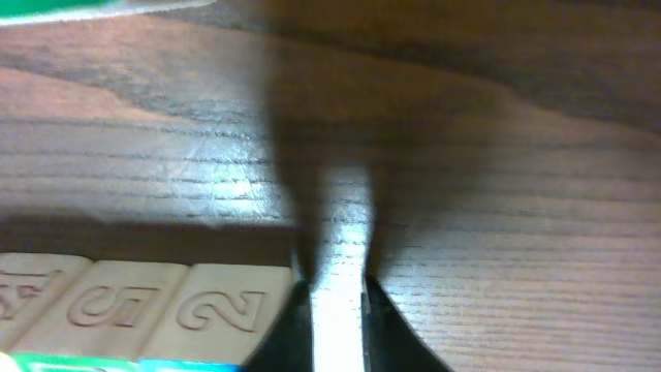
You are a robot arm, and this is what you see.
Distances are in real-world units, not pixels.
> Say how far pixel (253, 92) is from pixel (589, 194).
8.2 cm
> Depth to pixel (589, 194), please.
7.9 cm
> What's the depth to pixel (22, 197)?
9.1 cm
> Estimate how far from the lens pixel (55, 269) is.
9.6 cm
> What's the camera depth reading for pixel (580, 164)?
7.6 cm
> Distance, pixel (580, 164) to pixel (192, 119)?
8.9 cm
